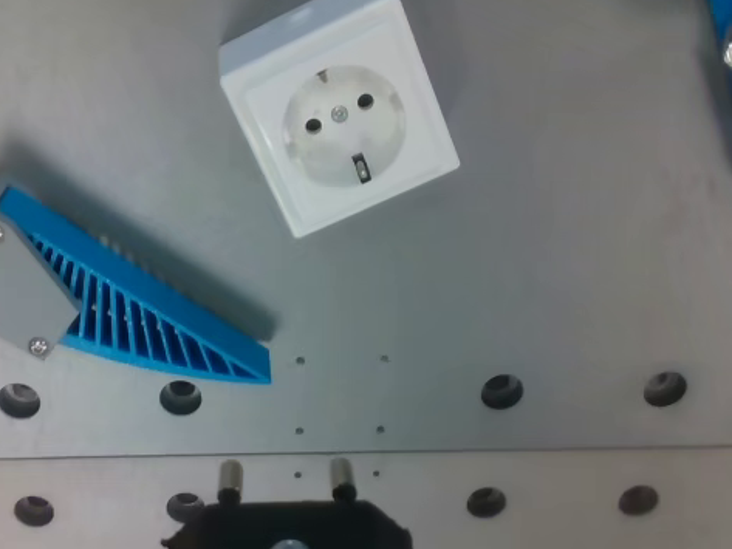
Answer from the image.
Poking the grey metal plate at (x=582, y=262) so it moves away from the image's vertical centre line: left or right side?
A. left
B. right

A.

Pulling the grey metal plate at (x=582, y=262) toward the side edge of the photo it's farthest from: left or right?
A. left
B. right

A.

